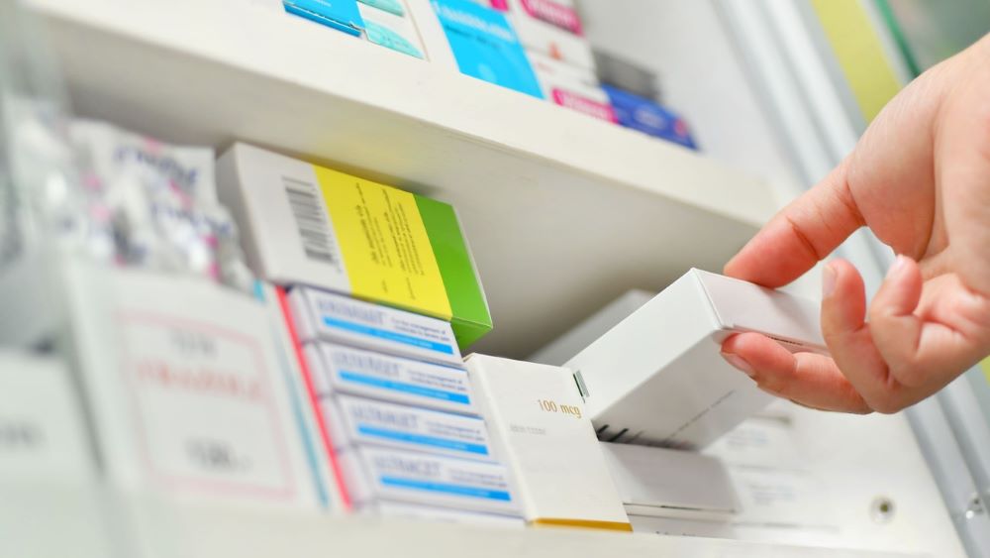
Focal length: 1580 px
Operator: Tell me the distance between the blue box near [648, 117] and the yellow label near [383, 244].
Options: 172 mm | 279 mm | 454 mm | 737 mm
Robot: 279 mm
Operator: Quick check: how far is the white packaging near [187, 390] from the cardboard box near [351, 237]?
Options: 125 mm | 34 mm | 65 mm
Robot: 125 mm
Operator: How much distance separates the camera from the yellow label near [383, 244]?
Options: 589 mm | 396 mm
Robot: 589 mm
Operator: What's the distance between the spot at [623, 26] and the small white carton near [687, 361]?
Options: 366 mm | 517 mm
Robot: 366 mm
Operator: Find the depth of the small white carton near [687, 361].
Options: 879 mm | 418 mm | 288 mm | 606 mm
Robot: 606 mm
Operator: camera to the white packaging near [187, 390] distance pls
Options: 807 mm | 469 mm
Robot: 469 mm
